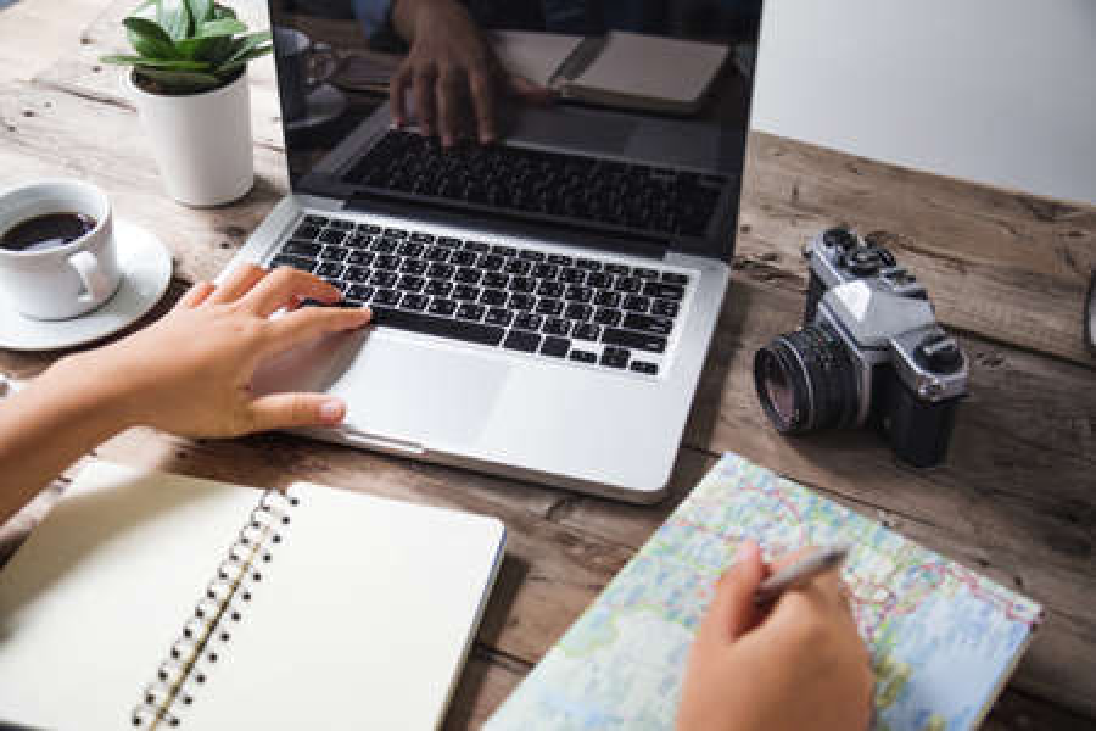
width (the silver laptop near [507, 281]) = 305 mm
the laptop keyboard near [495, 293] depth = 1128 mm
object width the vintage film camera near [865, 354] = 152 mm
